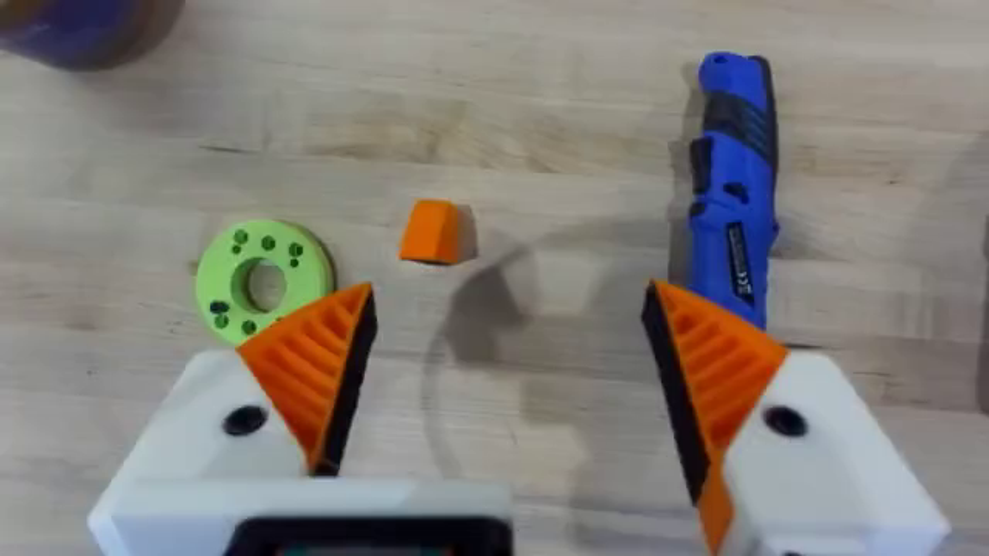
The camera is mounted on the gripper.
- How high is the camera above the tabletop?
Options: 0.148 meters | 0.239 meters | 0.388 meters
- 0.388 meters
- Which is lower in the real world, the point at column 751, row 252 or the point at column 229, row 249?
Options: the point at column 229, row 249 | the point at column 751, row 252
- the point at column 229, row 249
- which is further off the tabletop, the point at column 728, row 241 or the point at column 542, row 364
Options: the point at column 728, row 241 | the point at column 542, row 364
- the point at column 728, row 241
